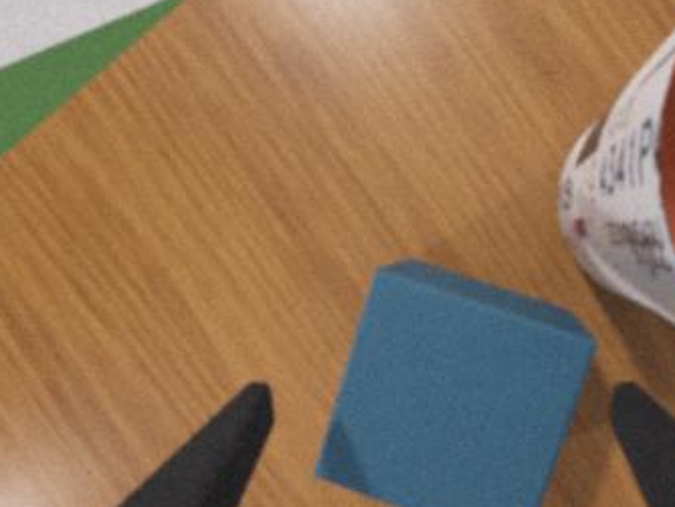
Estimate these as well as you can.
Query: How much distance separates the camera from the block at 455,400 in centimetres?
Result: 12.7 cm or so.
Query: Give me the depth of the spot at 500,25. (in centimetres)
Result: About 17.4 cm.
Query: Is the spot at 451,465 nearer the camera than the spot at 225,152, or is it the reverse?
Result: The spot at 451,465.
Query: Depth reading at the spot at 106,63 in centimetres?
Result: Somewhere near 22.4 cm.
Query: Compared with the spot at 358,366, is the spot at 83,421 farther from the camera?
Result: Yes.
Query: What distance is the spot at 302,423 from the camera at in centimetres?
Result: That's 20.2 cm.
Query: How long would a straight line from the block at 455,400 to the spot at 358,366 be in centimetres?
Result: 2.6 cm
